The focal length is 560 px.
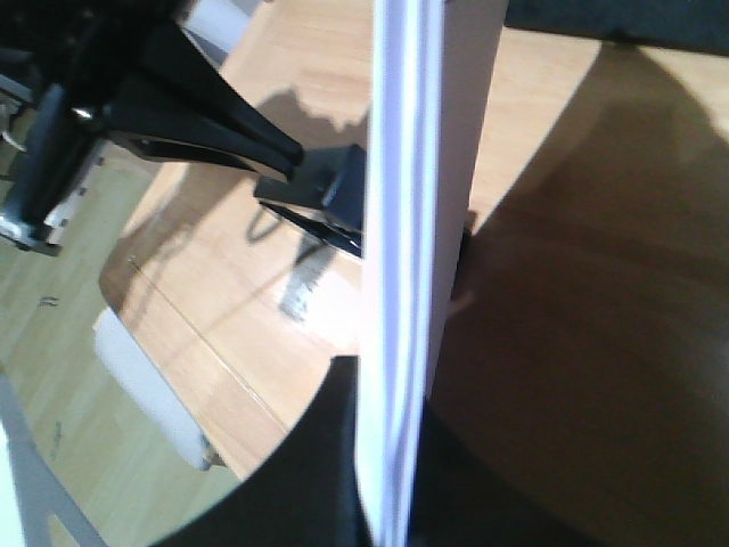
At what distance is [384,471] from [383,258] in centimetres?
3.1

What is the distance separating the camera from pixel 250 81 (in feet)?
1.541

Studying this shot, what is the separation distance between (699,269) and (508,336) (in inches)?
3.06

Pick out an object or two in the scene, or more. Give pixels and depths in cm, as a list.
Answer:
- stapler (330, 202): 22.7 cm
- paper (402, 285): 8.1 cm

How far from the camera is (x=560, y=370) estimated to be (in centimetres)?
22.7

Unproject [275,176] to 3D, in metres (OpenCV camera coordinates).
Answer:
(-0.041, -0.036, 0.251)

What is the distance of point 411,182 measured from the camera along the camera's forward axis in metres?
0.080

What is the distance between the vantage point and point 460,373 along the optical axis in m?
0.254

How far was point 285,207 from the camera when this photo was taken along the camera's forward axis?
11.15 inches

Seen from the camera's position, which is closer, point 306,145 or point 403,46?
point 403,46

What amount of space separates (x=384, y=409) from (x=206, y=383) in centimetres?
29.8

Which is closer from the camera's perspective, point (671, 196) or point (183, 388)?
point (671, 196)

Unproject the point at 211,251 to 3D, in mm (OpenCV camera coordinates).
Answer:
(-114, -4, 412)

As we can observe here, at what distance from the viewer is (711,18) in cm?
24.0

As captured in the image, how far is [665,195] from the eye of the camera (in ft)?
0.746

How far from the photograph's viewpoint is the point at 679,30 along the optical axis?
24.7 centimetres

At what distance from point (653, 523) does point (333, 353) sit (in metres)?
0.167

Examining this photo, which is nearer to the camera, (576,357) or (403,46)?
(403,46)
